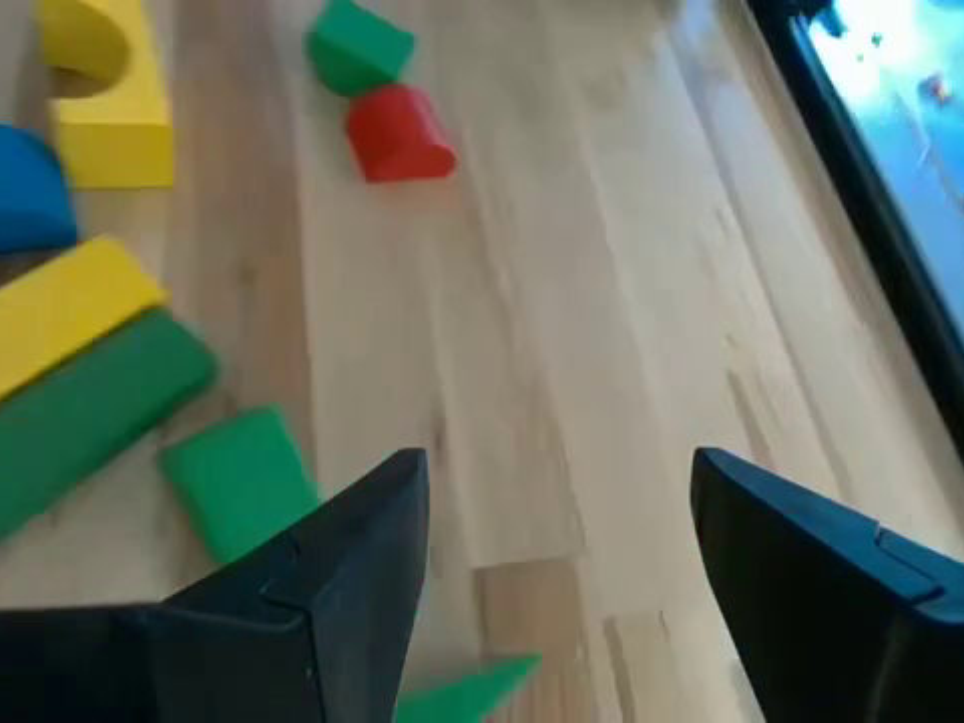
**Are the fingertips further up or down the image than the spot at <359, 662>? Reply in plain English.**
The fingertips are further up in the image.

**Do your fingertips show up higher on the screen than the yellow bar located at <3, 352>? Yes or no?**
No.

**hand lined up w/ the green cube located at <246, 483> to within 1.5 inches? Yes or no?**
No.

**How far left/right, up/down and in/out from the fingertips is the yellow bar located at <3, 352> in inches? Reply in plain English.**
Estimate: 5.4 inches to the left, 0.0 inches up and 2.3 inches forward.

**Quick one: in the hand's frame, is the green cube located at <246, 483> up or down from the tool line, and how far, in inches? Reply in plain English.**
The up/down offset of the green cube located at <246, 483> from the tool axis, in the end effector's frame, is 1.3 inches down.

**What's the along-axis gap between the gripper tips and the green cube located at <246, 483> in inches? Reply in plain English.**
2.0 inches or so.

